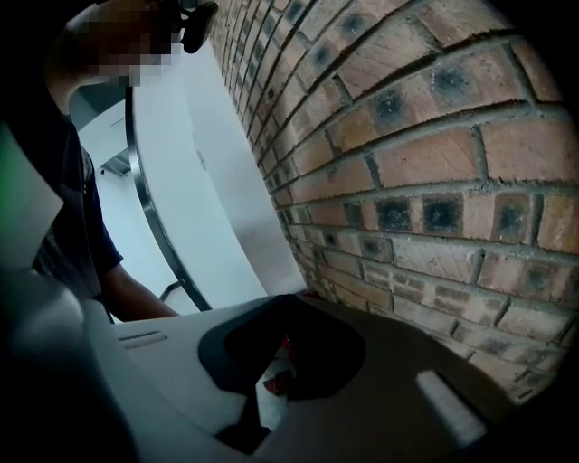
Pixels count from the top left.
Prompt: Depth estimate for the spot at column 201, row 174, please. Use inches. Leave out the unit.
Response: 22.0

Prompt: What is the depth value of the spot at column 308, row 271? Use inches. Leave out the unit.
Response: 20.3

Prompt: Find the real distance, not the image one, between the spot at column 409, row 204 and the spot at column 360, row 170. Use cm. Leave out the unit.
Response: 7.9

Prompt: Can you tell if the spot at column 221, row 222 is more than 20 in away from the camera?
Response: Yes

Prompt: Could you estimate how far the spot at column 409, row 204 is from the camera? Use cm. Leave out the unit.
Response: 13.1

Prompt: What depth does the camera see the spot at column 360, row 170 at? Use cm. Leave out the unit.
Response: 17.1

